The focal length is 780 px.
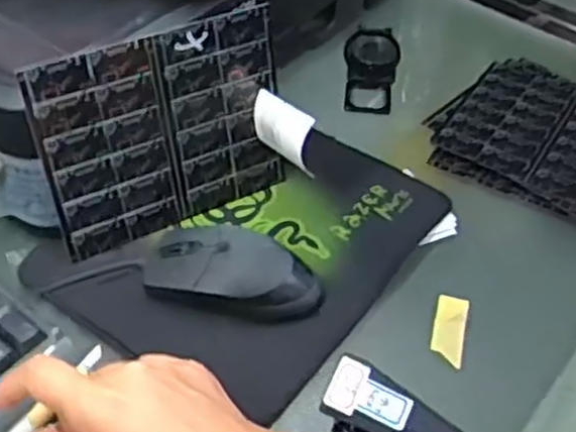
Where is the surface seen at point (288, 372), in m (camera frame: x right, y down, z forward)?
(0.000, 0.097, 0.487)

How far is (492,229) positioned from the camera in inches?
22.54

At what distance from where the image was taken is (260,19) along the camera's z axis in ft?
1.709

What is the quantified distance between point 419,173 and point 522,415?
0.700 feet

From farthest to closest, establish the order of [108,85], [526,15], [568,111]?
[526,15], [568,111], [108,85]

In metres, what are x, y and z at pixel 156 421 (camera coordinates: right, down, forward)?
(-0.062, 0.097, 0.374)

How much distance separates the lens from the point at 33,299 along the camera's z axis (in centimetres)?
51.6

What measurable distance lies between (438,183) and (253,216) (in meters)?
0.150

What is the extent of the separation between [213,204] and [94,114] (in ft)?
0.394

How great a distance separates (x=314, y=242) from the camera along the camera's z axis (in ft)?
1.849

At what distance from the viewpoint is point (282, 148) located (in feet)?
1.774

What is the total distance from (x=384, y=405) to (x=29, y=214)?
0.294m

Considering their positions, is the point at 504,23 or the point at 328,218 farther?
the point at 504,23

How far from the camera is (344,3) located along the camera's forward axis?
70.8cm

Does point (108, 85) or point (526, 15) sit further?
point (526, 15)

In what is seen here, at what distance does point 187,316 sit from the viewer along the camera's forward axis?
50.5cm

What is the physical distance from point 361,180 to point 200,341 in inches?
7.58

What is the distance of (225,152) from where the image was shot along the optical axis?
1.844ft

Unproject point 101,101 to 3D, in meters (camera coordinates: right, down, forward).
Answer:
(-0.116, -0.071, 0.491)

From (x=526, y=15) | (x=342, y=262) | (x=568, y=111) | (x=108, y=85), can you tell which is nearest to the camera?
(x=108, y=85)

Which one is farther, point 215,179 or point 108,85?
point 215,179

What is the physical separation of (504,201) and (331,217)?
0.138 m

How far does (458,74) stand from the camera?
94.1 centimetres
